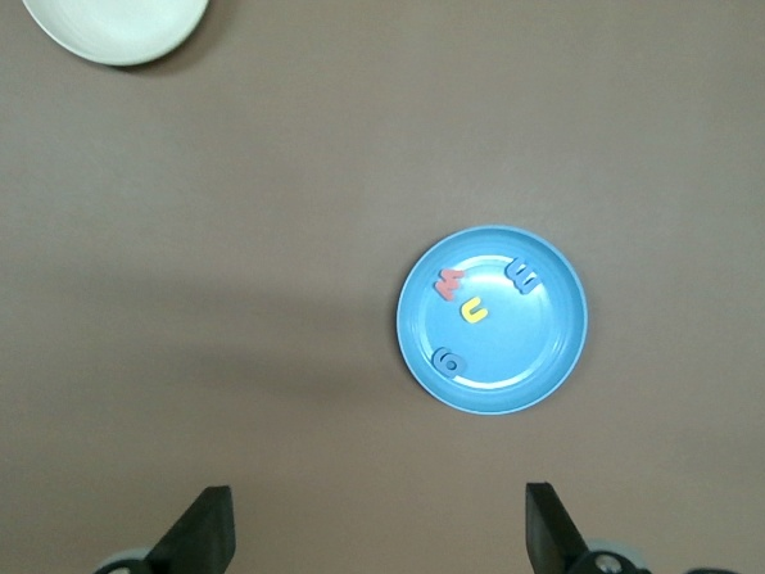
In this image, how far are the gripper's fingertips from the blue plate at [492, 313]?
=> 38.7cm.
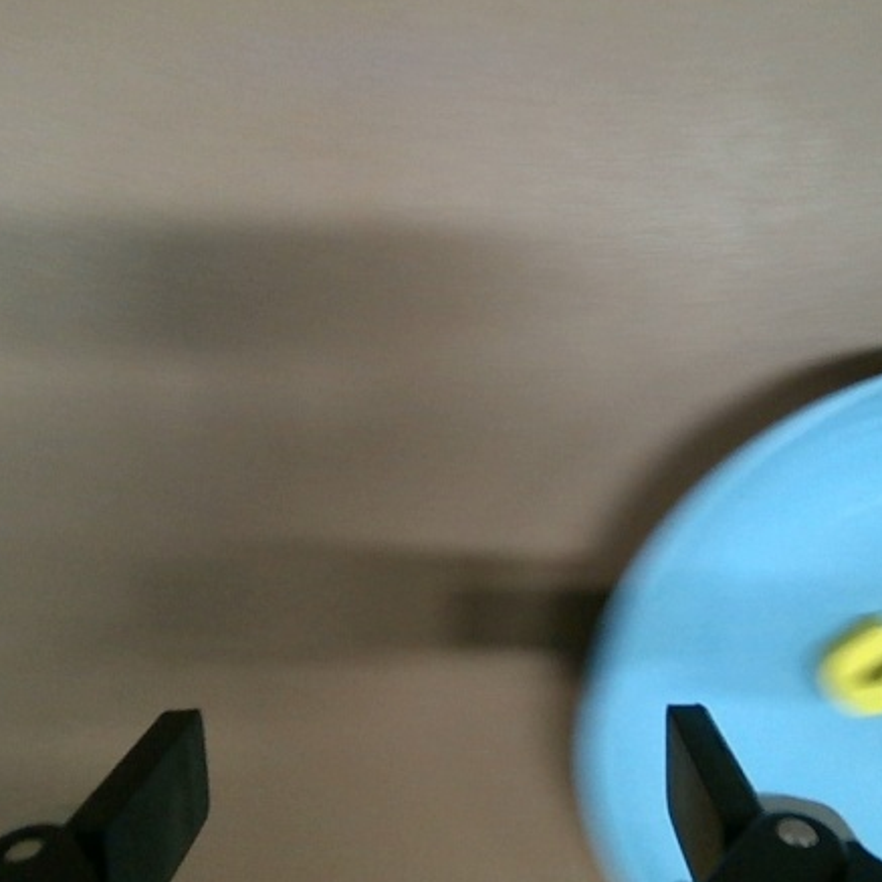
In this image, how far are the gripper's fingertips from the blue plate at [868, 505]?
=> 12.5cm.
